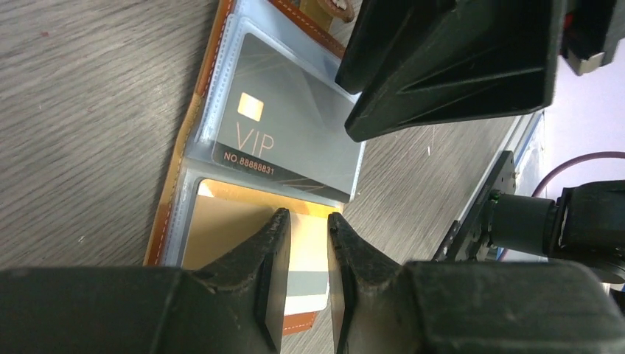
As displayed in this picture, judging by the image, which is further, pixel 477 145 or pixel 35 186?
pixel 477 145

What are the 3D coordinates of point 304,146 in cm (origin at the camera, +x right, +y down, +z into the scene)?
(-0.4, -1.5, 15.0)

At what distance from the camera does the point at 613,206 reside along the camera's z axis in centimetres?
27.5

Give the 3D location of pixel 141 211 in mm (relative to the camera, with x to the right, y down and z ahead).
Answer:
(-63, 12, 117)

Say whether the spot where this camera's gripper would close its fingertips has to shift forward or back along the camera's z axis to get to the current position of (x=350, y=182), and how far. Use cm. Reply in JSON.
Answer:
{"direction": "forward", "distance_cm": 2.7}

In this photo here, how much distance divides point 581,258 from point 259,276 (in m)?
0.335

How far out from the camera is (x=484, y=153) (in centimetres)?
36.8

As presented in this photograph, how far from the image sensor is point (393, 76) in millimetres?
118

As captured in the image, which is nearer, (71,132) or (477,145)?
(71,132)

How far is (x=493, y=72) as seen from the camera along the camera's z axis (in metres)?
0.111

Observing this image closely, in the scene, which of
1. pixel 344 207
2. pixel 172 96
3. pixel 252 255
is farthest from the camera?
pixel 344 207

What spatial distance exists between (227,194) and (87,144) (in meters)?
0.050

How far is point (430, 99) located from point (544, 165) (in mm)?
590

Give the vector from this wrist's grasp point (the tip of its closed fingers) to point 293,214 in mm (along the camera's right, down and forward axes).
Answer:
(-6, -1, 3)

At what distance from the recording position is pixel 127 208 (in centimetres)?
11.3

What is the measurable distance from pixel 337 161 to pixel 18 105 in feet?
0.411

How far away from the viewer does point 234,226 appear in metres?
0.132

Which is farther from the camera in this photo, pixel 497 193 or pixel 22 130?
pixel 497 193

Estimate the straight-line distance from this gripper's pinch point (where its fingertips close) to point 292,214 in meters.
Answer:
0.007

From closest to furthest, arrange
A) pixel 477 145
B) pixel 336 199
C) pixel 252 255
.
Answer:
pixel 252 255 → pixel 336 199 → pixel 477 145

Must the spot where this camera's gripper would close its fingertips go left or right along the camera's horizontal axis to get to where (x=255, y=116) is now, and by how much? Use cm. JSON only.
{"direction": "left", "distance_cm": 2.1}

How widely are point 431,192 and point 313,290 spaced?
162 mm

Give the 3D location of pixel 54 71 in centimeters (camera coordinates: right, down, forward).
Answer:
(-7.8, -3.3, 9.5)

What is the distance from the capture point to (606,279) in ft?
0.893

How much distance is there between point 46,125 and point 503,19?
0.146 meters

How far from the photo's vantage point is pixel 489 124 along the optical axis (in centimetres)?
36.8

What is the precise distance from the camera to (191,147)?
11.7 cm
